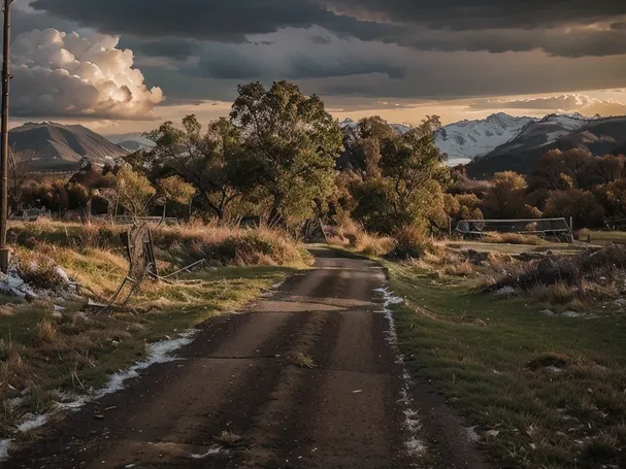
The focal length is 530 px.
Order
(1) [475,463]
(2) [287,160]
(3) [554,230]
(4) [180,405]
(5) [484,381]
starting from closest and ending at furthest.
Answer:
(1) [475,463] < (4) [180,405] < (5) [484,381] < (2) [287,160] < (3) [554,230]

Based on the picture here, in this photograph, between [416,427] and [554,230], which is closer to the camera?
[416,427]

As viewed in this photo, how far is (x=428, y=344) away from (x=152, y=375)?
18.3ft

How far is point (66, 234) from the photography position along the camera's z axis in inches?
824

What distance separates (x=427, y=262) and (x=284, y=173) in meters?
12.4

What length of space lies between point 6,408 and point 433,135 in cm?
4879

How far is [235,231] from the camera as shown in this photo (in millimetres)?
29973

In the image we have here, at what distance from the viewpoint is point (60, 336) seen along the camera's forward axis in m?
10.1

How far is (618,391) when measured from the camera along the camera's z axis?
8.25 metres

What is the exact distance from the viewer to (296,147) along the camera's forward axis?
1508 inches

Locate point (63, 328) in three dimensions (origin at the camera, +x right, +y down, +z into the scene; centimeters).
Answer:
(-520, 196, 1078)

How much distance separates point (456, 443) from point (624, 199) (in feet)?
268

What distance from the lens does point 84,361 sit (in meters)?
8.96

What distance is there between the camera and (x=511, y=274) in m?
20.6

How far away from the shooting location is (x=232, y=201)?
49033 mm

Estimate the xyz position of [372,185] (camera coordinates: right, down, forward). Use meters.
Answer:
(5.86, -4.90, 52.24)

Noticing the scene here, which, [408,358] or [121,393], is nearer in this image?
[121,393]

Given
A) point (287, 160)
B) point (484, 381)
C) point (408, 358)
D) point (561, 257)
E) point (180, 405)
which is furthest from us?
point (287, 160)

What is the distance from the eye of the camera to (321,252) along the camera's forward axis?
39.9 m

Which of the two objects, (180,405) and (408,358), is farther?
(408,358)

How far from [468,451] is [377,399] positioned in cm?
187

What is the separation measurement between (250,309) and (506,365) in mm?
7435

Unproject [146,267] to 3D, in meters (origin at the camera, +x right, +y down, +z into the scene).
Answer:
(-5.41, 1.07, 16.93)
